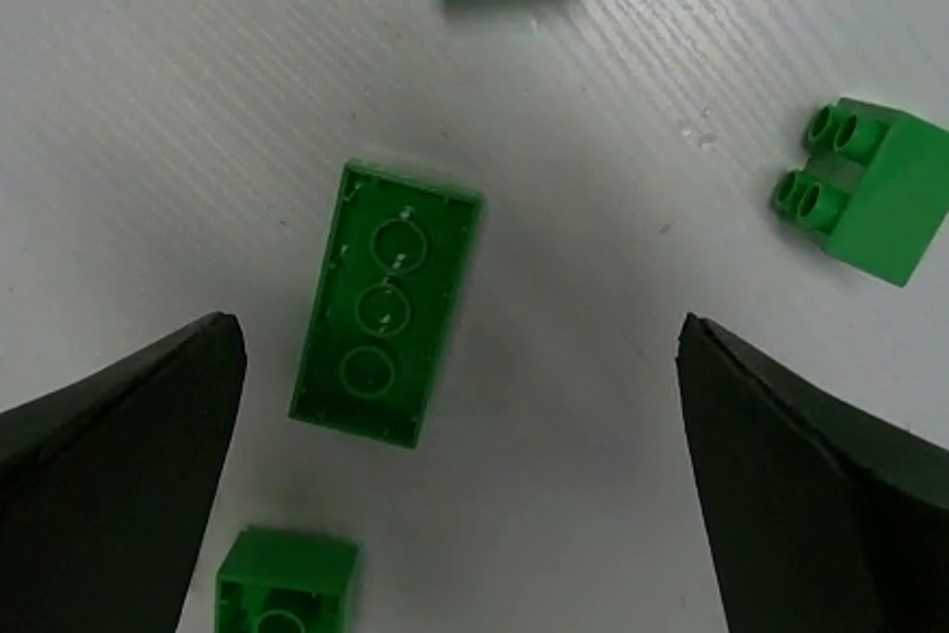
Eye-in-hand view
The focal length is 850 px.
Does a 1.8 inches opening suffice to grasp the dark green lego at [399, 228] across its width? yes
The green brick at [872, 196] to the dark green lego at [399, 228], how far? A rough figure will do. Looks like 4 inches.
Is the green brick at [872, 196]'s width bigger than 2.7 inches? no
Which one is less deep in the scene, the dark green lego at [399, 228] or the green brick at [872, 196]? Should be the green brick.
